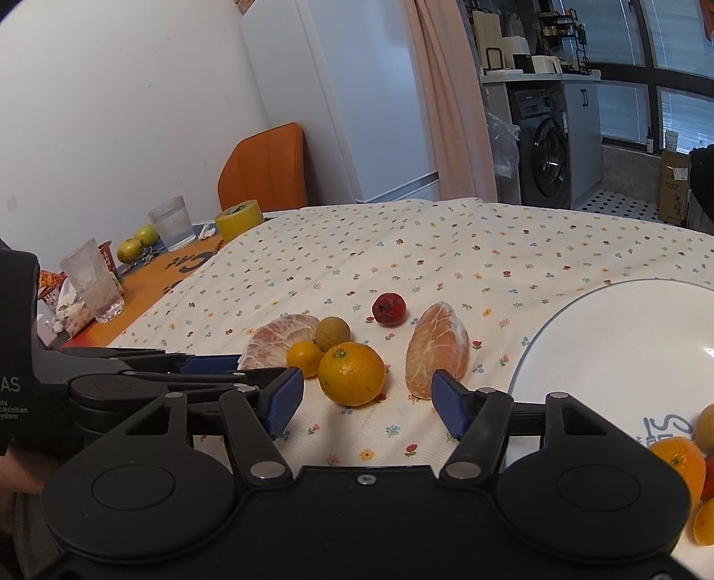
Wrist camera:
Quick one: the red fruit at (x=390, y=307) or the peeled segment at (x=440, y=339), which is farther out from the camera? The red fruit lies farther out.
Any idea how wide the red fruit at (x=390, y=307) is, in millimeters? I'd estimate 25 mm.
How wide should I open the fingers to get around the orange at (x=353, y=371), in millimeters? Around 39 mm across.
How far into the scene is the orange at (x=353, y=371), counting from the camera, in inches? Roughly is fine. That's 7 in.
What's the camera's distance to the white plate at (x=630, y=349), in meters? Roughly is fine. The camera is 0.15 m from the white plate at (x=630, y=349).
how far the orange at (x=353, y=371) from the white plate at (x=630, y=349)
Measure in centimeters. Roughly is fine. Just about 16 cm.
